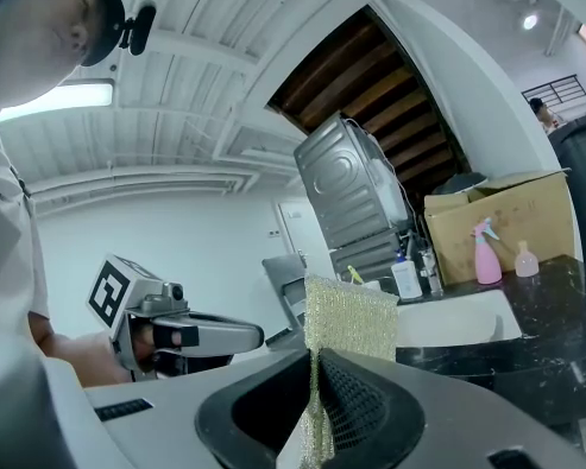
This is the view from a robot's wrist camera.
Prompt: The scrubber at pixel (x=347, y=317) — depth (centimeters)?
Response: 11.3

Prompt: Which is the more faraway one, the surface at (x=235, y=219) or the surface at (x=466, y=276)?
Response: surface at (x=235, y=219)

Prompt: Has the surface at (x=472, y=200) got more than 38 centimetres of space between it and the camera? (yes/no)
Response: yes

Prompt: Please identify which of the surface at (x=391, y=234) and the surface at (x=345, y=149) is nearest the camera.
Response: surface at (x=391, y=234)

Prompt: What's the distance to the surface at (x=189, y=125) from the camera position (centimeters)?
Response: 172.9

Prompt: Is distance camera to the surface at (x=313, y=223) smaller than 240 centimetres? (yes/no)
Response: no

